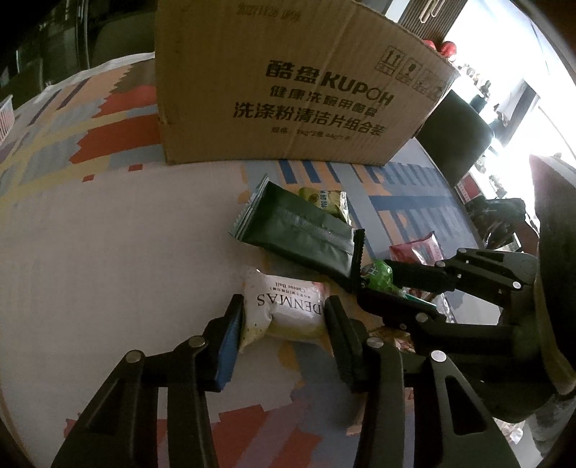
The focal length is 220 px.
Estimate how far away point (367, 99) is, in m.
0.134
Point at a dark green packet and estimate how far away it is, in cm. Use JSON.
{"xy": [277, 220], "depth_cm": 13.4}
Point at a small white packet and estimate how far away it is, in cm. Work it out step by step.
Position in the image: (283, 307)
Edge pixels: (244, 309), (323, 314)
Span in pixels = √((323 - 244)² + (314 - 309)²) = 79 px
Real span ≈ 4.0 cm
Depth = focal length · real span / span in pixels = 220 · 4.0 / 79 = 11.1 cm
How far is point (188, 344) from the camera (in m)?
0.074
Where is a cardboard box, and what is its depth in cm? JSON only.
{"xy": [323, 80], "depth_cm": 11.5}
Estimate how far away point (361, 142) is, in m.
0.183
